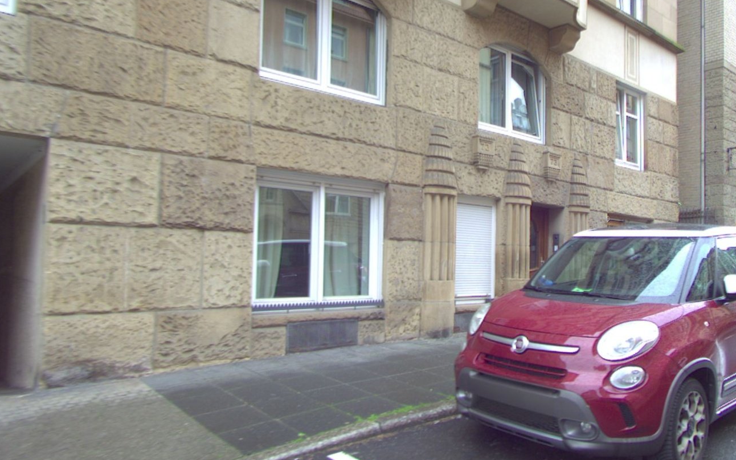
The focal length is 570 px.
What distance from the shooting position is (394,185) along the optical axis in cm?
802

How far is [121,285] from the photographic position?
5887 mm

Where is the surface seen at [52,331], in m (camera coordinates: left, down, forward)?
(2.95, 0.92, 5.54)

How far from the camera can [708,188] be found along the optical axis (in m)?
15.7

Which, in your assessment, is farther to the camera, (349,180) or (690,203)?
(690,203)

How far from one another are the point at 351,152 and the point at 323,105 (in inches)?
27.1

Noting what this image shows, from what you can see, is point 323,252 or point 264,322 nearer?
point 264,322

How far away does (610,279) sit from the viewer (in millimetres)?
5739

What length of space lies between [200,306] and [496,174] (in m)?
5.24

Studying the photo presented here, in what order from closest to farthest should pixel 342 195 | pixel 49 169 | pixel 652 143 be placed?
1. pixel 49 169
2. pixel 342 195
3. pixel 652 143

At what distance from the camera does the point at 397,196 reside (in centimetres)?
802

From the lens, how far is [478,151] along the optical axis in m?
8.93

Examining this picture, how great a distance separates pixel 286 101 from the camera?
23.1ft

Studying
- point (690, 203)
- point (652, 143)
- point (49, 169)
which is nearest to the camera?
point (49, 169)

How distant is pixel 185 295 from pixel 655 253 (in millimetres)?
5207

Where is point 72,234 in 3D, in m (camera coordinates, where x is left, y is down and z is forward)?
(2.82, 0.05, 5.65)

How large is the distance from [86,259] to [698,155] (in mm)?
16298

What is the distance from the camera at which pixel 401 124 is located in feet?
26.6

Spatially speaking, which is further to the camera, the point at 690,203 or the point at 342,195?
the point at 690,203

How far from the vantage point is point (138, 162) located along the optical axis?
19.8 feet

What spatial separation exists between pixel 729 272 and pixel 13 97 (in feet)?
20.6

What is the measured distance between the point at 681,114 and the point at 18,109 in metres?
13.7

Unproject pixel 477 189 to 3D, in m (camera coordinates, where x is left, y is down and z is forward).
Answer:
(-1.78, -0.64, 9.08)
